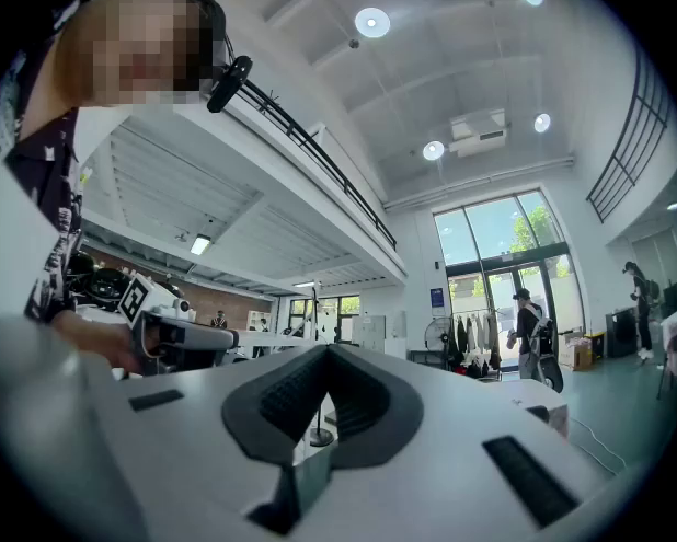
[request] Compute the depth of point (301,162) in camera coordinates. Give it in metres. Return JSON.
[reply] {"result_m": 1.40}
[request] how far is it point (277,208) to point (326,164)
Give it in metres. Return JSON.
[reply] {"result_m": 1.24}
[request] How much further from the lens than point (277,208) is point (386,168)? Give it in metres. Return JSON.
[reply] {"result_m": 2.52}
